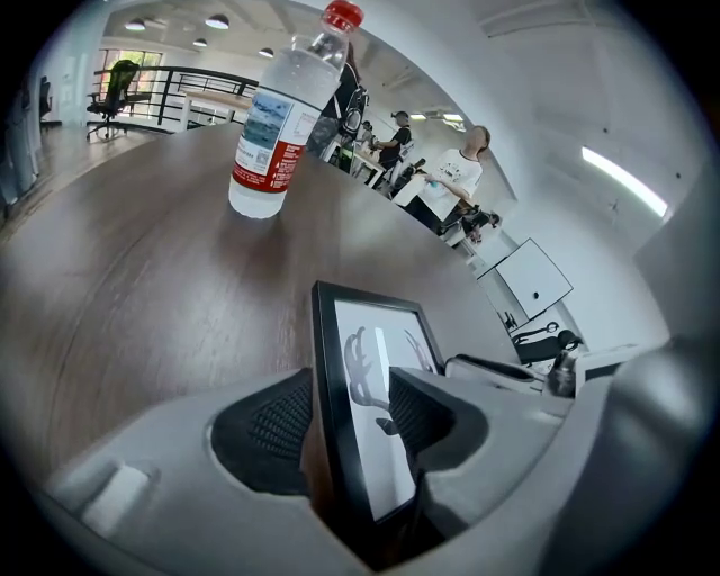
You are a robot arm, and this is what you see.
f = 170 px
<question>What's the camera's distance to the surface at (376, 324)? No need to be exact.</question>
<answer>Somewhere near 16 centimeters.</answer>
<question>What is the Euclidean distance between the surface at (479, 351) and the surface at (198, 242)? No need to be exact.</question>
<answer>Around 45 centimeters, point to point.</answer>
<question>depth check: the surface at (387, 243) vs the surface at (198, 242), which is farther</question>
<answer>My answer is the surface at (387, 243).</answer>
